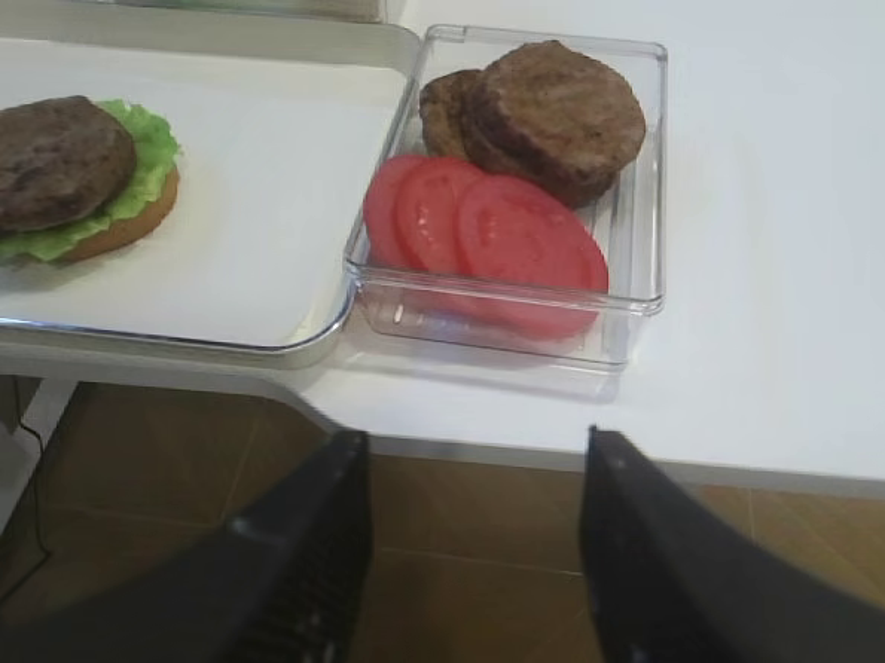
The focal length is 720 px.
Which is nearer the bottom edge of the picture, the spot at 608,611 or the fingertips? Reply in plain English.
The spot at 608,611 is nearer the bottom of the picture than the fingertips.

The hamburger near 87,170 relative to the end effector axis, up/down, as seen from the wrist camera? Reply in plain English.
I'd say 20 mm up.

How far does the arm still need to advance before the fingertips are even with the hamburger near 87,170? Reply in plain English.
About 244 mm, forward only.

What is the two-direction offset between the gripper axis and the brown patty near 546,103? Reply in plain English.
Adjust 36 mm to the right and 47 mm up.

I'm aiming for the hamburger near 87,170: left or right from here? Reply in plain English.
The hamburger near 87,170? left.

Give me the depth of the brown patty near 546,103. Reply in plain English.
The depth is 372 mm.

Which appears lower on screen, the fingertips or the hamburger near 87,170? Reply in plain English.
The fingertips are lower in the image.

